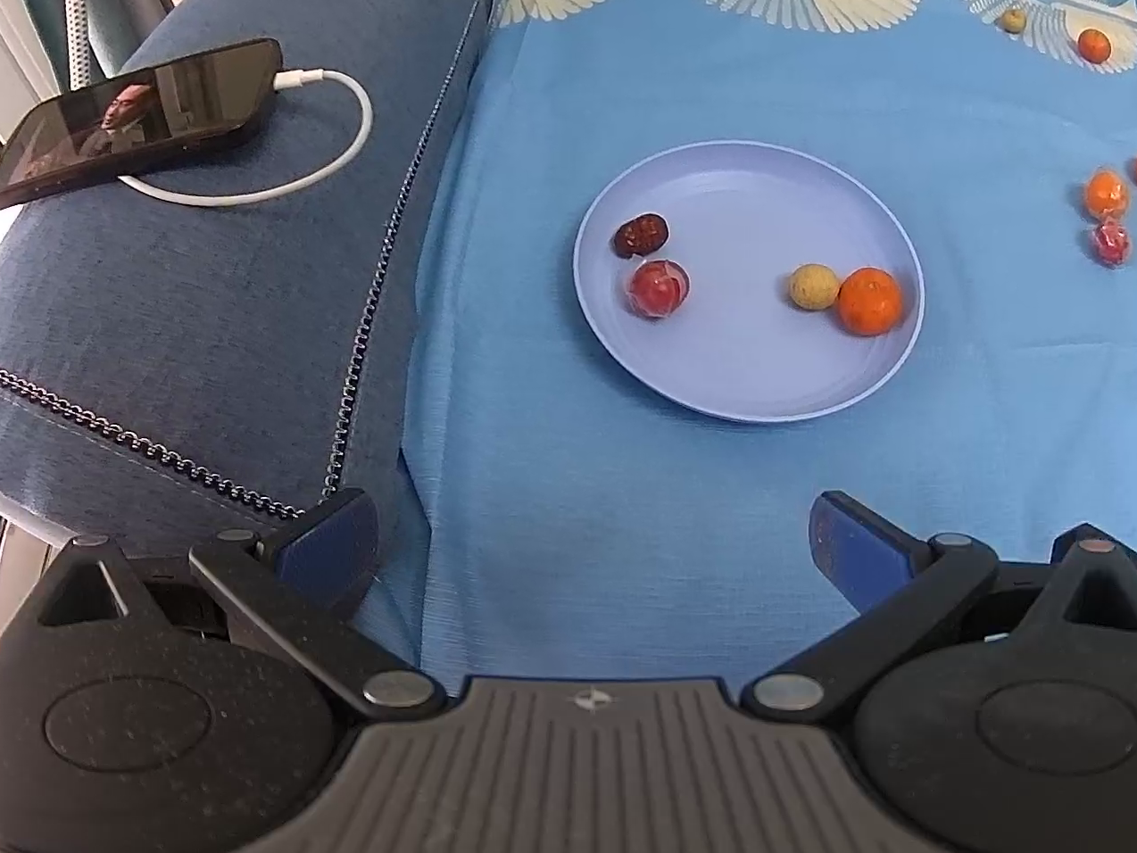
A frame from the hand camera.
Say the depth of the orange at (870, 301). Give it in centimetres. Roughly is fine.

34 centimetres

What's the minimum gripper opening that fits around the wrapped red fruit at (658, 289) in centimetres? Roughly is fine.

3 centimetres

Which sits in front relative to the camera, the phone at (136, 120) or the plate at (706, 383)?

The phone

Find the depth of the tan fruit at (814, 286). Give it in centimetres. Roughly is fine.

35 centimetres

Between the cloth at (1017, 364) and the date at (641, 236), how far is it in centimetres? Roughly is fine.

24 centimetres

